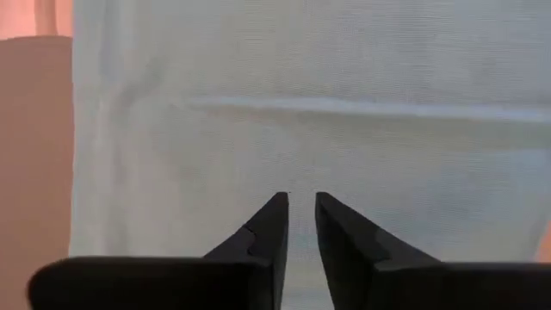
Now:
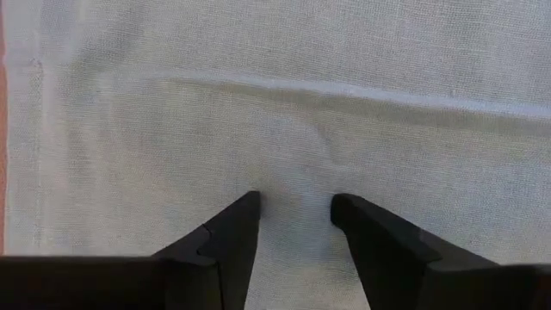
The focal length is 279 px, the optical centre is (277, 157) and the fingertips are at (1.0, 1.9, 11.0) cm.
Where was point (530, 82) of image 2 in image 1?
[468, 87]
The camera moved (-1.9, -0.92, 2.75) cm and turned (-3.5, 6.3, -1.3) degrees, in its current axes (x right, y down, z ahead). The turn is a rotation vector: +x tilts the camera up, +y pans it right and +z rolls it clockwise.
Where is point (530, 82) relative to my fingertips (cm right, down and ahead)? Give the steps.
Match in image 1: (468, 87)
Lens distortion: small
Corrected for the turn = (468, 87) rotated by (3.5, -6.3, 1.3) degrees = (430, 78)
Parallax in x = 430 − 530 = -100 px
Pixels from centre = 430 − 277 = 153 px
Depth = (focal length × move right − pixels from centre × move ahead) / parallax = (279 × (-1.9) − 153 × 2.75) / (-100) = (-530.1 − 420.75) / (-100) = -950.85 / (-100) = 9.5 cm
Right of the camera = (x − centre x) × depth / focal length = (530 − 277) × 9.5 / 279 = 8.6 cm
Down from the camera = (y − centre y) × depth / focal length = (82 − 157) × 9.5 / 279 = -2.6 cm
From the fingertips = (right, down, depth) − fingertips = (8.6, -2.6, 9.5) − (1.0, 1.9, 11.0) = (7.6, -4.5, -1.5) cm
If I closed now, would that point be between the fingertips? no
